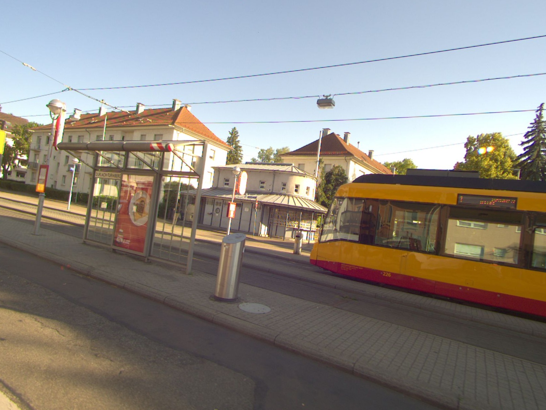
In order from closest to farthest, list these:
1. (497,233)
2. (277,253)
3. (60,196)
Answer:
(497,233) → (277,253) → (60,196)

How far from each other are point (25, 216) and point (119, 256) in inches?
440

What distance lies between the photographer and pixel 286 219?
26178 mm

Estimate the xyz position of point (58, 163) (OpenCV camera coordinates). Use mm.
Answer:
(-33495, -6222, 52245)

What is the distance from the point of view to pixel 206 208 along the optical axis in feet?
97.7

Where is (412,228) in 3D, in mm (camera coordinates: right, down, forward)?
(3735, 605, 9074)

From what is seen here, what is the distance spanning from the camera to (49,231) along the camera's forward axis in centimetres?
1191

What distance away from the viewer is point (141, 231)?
7.81 meters

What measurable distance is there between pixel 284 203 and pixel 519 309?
19007 millimetres

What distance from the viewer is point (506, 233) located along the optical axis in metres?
8.13

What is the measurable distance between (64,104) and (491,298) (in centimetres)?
1275

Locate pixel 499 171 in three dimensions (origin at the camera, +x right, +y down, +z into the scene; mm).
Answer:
(24757, -3523, 37376)

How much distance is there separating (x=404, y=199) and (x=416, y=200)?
31cm

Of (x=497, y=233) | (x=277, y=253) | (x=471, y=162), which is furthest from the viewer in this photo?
(x=471, y=162)

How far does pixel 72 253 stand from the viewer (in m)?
7.62

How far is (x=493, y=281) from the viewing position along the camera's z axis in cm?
814

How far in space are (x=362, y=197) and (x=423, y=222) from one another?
6.04 feet

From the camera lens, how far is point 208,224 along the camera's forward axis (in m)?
29.5

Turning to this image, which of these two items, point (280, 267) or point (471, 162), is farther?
point (471, 162)

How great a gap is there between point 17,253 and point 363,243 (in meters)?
8.60

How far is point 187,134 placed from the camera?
40719 millimetres

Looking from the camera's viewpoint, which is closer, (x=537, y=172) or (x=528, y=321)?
(x=528, y=321)

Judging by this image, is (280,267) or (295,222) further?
(295,222)
